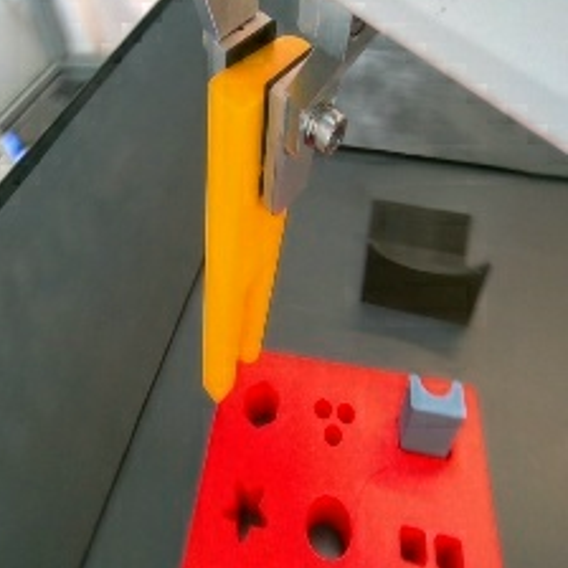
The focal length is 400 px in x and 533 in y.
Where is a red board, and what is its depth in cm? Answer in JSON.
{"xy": [305, 470], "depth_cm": 33.4}
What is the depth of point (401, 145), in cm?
60.9
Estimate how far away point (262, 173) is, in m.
0.139
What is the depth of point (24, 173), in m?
0.418
